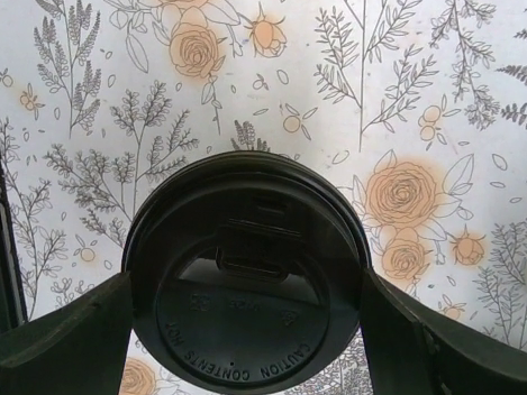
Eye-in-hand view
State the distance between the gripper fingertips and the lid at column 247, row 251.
1.7 centimeters
